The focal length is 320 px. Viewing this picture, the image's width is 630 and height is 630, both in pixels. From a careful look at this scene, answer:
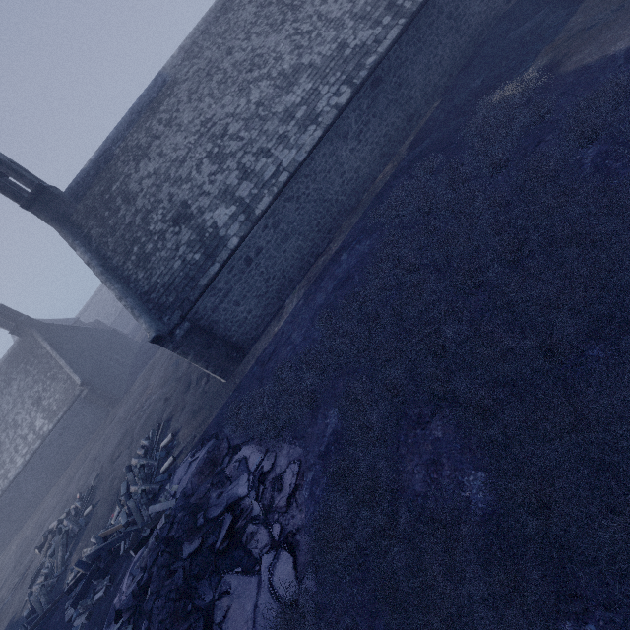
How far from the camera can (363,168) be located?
12750 millimetres

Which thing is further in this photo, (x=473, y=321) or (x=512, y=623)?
(x=473, y=321)

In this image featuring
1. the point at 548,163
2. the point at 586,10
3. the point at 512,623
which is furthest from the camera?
the point at 586,10

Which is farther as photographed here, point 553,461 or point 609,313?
point 609,313

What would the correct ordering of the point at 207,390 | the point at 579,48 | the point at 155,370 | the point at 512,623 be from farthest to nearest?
the point at 155,370, the point at 207,390, the point at 579,48, the point at 512,623

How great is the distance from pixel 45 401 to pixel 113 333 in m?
11.5

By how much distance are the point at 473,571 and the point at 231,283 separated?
10.5m

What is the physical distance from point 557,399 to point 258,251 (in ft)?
33.5

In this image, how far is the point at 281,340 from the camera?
11141 mm

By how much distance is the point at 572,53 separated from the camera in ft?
27.0

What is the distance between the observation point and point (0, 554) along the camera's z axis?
86.8 feet

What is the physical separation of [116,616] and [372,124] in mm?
17057

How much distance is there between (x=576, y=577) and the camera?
323cm

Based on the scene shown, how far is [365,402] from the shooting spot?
6.07m

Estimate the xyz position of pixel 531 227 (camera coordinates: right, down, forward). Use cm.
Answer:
(403, -163, 588)

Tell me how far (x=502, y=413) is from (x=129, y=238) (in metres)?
13.9

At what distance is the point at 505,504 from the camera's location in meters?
3.74

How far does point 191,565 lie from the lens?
21.9 ft

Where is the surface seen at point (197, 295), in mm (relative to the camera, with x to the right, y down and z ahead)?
(-4254, -694, 11391)

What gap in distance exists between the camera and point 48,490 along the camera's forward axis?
1046 inches

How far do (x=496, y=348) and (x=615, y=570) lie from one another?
109 inches

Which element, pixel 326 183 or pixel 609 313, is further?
pixel 326 183

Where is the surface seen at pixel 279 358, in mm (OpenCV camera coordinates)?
(-1194, 1456, 10469)
